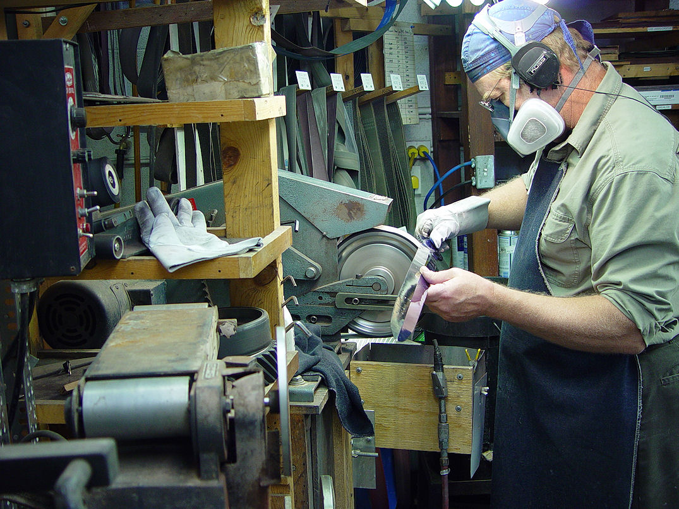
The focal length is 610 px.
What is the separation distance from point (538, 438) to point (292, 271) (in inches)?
40.4

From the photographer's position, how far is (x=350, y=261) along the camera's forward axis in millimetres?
2391

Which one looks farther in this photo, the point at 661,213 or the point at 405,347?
the point at 405,347

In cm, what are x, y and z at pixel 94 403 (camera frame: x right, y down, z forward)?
(-27, 16, 67)

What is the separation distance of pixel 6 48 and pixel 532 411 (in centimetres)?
151

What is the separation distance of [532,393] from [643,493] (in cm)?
35

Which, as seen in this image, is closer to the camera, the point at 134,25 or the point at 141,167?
the point at 134,25

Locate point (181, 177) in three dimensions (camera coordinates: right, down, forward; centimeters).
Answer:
(-62, -30, 239)

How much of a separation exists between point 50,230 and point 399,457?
7.03 ft

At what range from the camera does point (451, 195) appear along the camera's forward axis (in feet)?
14.7

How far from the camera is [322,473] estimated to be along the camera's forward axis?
169 cm

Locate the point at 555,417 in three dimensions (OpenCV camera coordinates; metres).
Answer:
(0.58, 0.44, 1.65)

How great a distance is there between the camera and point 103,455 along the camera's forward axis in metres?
0.56

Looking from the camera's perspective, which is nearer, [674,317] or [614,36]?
[674,317]

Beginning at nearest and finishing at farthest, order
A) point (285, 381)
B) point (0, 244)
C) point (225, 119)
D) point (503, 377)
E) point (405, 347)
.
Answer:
1. point (285, 381)
2. point (0, 244)
3. point (225, 119)
4. point (503, 377)
5. point (405, 347)

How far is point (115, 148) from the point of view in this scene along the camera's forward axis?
10.3 ft

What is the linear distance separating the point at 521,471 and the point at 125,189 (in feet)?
8.22

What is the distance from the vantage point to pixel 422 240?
1.93 meters

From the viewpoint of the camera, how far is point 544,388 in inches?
65.1

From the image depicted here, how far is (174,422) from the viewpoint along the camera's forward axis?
0.66 m

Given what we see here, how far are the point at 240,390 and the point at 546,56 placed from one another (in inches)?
48.4

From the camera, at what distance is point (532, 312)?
148 centimetres

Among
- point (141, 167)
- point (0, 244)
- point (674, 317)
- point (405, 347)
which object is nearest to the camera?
point (0, 244)
